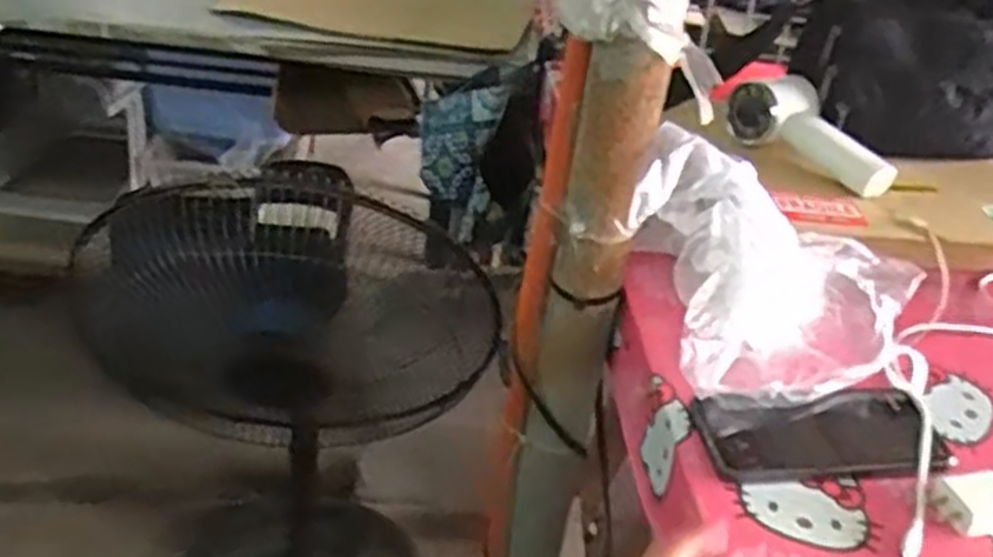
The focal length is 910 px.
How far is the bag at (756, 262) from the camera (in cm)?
66.5
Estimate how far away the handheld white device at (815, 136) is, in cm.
83.0
